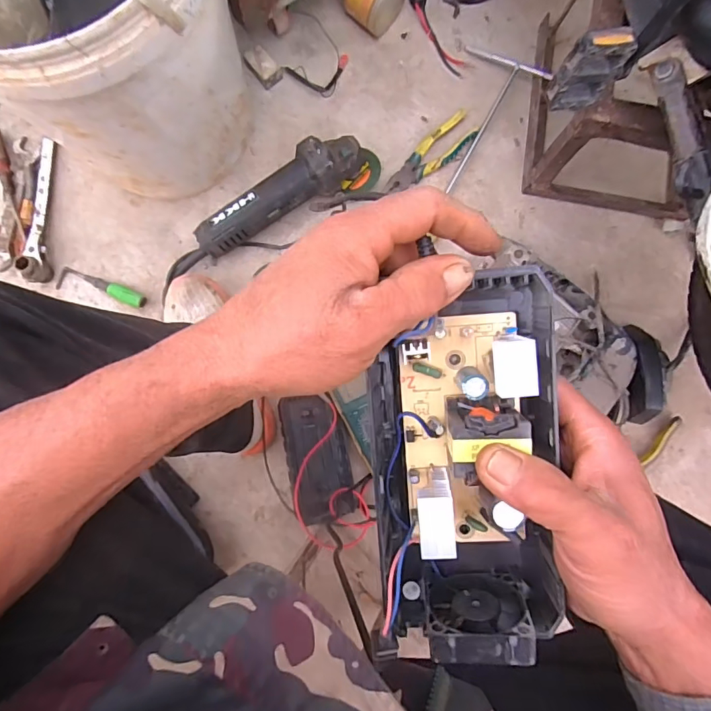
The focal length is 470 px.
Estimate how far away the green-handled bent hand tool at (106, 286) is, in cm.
70.6
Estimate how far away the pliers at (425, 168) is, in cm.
73.7
